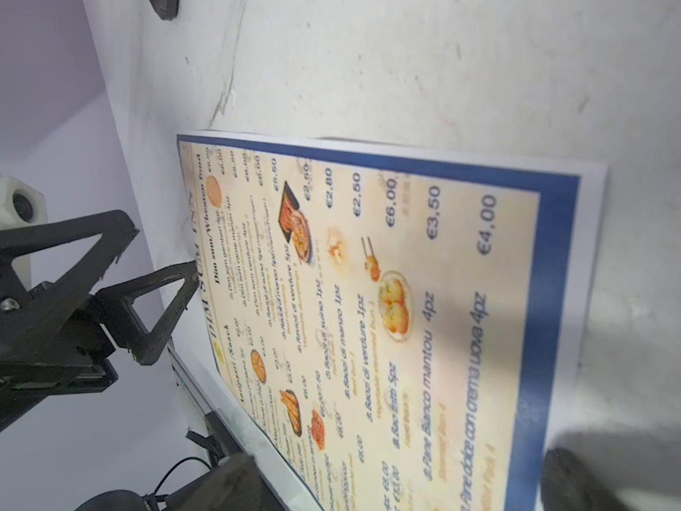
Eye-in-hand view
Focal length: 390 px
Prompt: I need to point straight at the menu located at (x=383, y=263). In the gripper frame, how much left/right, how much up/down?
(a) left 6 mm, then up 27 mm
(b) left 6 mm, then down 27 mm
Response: a

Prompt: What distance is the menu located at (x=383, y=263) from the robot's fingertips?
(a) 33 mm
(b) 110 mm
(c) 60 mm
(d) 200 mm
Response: c

